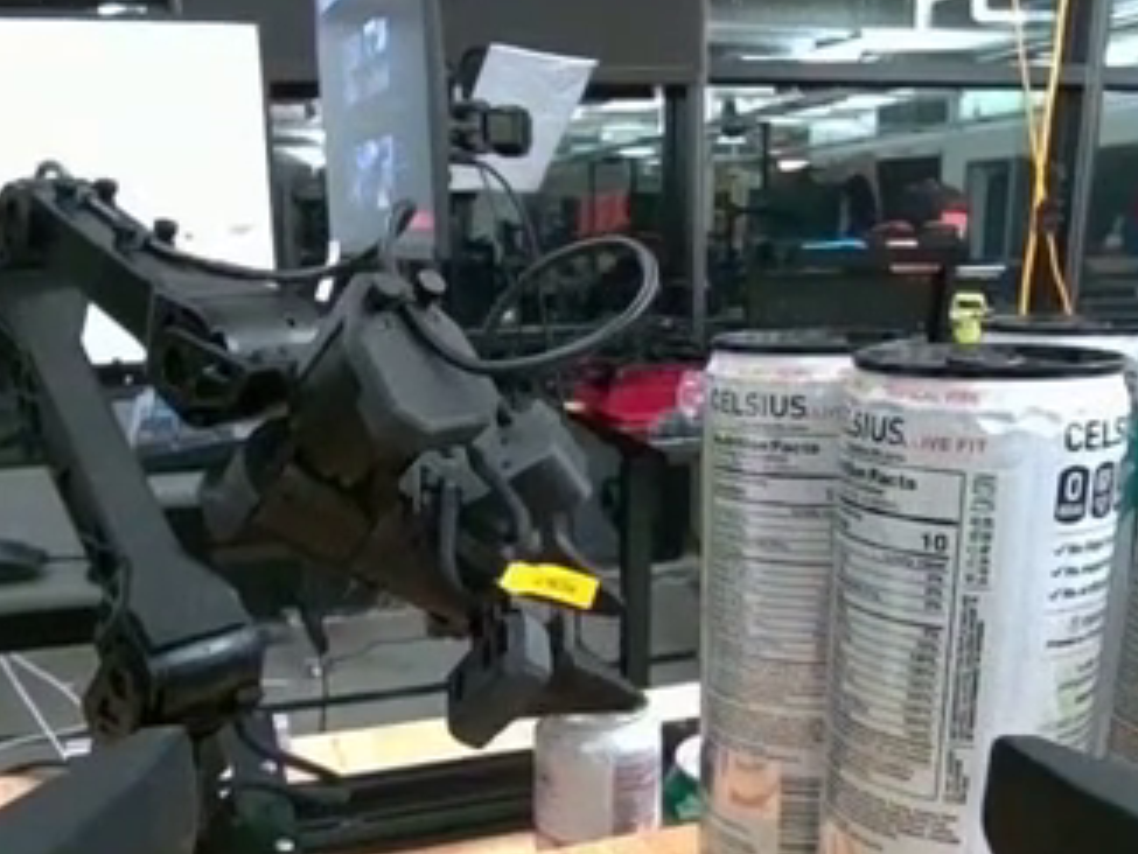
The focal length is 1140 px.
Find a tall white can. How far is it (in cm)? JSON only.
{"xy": [985, 421], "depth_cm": 21.7}
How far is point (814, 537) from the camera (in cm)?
27.9
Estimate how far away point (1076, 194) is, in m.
3.836
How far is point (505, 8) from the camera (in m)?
3.174
